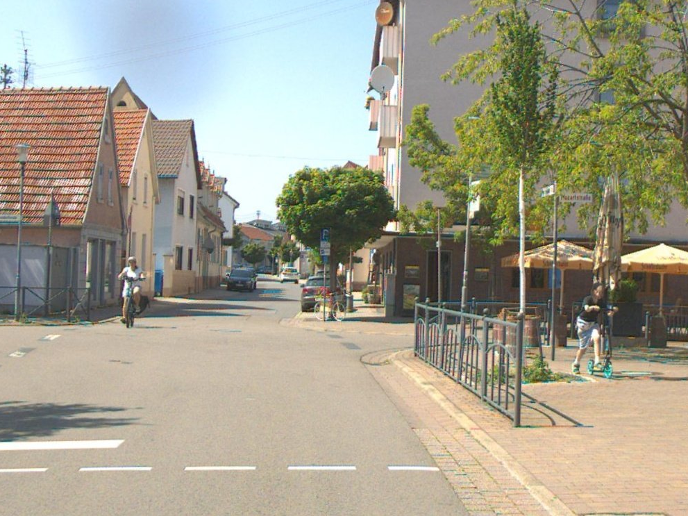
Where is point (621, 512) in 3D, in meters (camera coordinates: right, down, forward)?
(1.68, 1.47, 6.78)

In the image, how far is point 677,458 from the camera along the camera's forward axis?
8690mm

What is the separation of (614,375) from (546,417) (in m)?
4.81

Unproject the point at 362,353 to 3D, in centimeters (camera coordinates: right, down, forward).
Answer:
(36, 180, 2204)

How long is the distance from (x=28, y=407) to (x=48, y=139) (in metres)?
28.4

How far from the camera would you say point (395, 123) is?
41476 mm

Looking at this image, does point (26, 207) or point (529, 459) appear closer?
point (529, 459)

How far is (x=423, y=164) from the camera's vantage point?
34617 millimetres

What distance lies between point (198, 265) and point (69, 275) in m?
32.6

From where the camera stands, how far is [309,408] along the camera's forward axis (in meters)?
12.4

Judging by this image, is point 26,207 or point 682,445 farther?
point 26,207

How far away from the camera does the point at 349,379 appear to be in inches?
633

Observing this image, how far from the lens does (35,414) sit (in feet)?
39.7

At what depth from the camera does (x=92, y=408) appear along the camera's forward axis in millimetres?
12556

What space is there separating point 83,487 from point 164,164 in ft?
168

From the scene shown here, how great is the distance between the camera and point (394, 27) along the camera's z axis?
4149 centimetres

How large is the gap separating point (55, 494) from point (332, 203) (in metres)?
29.9

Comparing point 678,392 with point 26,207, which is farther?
point 26,207

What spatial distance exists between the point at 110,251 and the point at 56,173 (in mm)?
4829

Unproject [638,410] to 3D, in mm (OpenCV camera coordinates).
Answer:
(3040, 1500, 11564)

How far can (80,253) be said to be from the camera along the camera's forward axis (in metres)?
37.1

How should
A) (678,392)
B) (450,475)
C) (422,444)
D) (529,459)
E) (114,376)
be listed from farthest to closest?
(114,376), (678,392), (422,444), (529,459), (450,475)

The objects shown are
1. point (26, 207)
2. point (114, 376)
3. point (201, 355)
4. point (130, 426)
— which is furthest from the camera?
point (26, 207)
